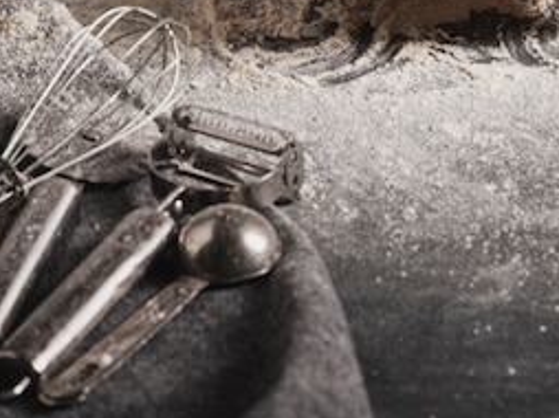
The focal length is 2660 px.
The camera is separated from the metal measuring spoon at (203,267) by 1.23 meters.
